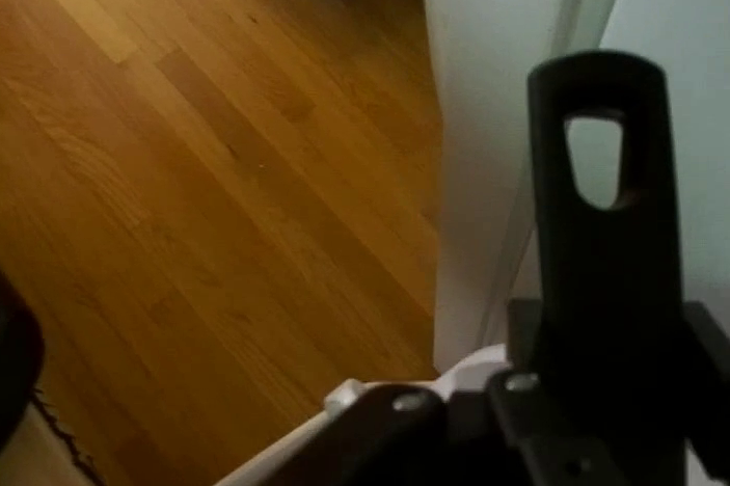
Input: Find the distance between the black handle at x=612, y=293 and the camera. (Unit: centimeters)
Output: The camera is 15.0 cm from the black handle at x=612, y=293.
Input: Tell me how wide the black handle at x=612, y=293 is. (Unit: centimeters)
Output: About 2.8 cm across.
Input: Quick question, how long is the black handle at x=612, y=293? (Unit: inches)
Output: It measures roughly 2.3 in.
